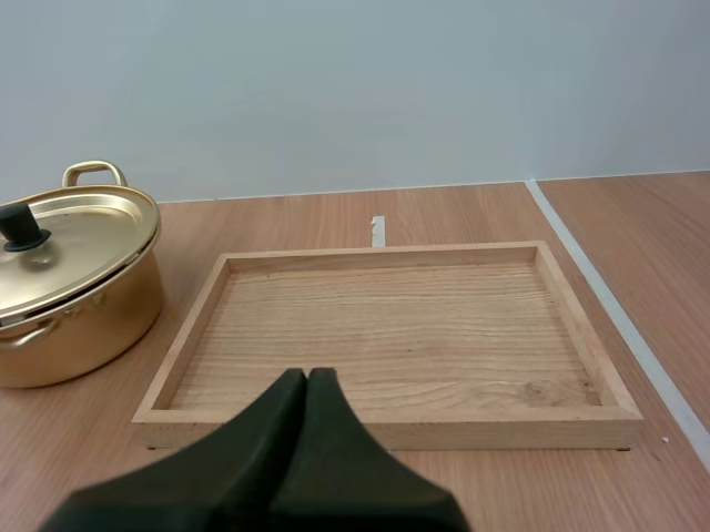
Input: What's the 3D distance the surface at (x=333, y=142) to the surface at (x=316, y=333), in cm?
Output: 23.2
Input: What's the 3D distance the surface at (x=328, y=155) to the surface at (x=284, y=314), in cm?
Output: 21.0
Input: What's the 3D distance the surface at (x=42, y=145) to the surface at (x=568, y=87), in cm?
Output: 54.2
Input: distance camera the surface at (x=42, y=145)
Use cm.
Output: 45.8
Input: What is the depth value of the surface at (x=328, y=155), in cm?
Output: 45.4
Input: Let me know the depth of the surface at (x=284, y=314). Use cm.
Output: 31.2
